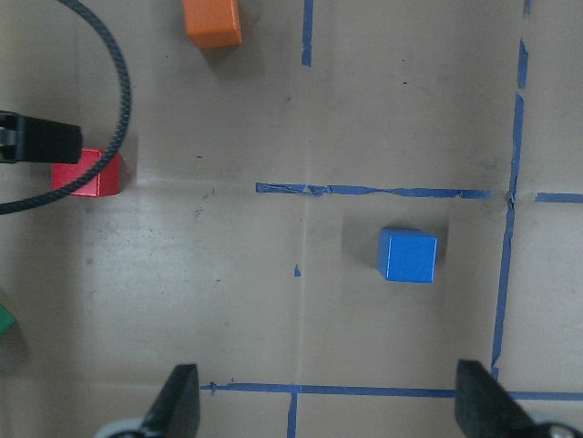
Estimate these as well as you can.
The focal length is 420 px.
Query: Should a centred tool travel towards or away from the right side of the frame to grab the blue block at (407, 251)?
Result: towards
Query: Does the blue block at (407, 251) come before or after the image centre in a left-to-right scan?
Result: after
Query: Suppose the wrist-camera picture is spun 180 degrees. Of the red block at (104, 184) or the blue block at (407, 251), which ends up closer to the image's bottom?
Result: the red block
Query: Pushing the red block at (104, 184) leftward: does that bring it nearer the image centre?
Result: no
